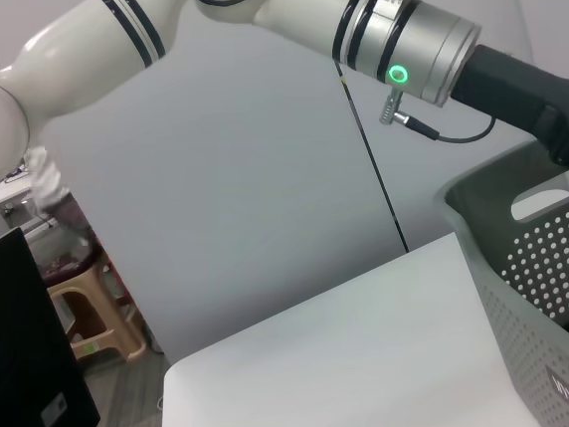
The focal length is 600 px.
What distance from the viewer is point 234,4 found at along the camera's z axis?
420 millimetres

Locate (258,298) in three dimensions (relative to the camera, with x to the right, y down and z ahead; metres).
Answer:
(-0.038, 0.122, 0.867)

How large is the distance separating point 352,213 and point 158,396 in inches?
59.79

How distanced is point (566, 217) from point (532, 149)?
7.0cm

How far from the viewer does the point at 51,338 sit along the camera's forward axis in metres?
0.88

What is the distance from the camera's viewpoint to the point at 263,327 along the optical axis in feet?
2.61

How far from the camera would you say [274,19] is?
16.60 inches

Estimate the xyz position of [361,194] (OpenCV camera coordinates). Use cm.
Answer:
(10.7, -2.6, 83.1)

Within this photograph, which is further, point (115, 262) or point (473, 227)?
point (115, 262)

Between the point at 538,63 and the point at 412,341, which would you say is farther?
the point at 538,63

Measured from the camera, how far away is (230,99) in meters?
0.77

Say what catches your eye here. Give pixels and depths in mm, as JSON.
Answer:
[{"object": "bin", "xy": [552, 275], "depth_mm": 524}, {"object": "black panel", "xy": [15, 353], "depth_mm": 814}, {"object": "brown stool", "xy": [90, 315], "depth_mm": 2511}]

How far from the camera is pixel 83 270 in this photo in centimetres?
233.4

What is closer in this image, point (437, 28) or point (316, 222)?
point (437, 28)

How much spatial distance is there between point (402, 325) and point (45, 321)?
518 mm

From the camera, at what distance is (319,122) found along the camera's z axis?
791 millimetres

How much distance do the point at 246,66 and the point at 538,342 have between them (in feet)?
1.68

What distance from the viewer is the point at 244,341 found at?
2.574 feet
